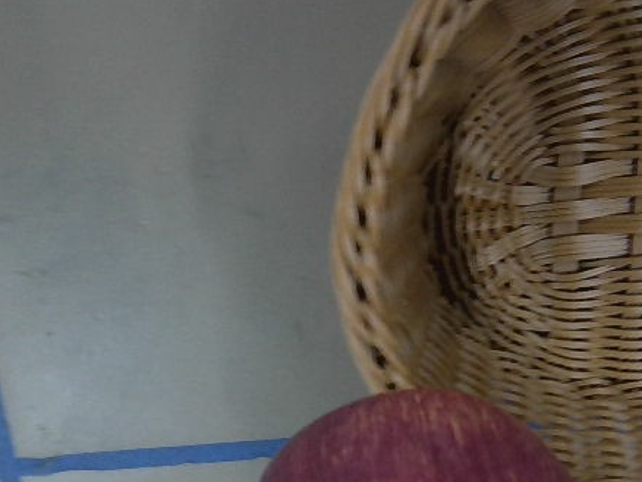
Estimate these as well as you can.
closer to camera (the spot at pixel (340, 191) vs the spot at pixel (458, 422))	spot at pixel (458, 422)
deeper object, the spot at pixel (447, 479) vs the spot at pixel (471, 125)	spot at pixel (471, 125)
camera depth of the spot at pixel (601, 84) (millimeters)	268
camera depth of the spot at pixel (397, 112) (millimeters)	218
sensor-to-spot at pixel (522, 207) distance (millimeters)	280
